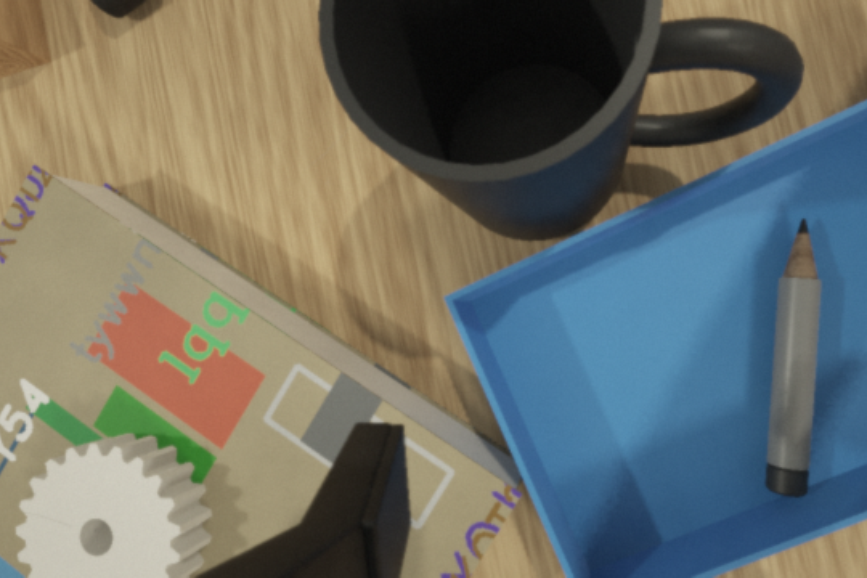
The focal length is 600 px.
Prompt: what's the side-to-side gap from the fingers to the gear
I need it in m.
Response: 0.152 left

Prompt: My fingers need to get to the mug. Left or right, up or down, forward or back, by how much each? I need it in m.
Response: 0.025 left, 0.059 up, 0.131 forward

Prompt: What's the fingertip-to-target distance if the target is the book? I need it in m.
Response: 0.161

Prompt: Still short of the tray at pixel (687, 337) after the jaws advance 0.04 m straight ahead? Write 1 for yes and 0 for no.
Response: 1

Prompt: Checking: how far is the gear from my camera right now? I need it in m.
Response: 0.181

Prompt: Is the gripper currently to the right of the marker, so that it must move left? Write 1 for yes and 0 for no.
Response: 0

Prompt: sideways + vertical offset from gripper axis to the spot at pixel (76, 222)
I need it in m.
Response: 0.183 left, 0.018 up

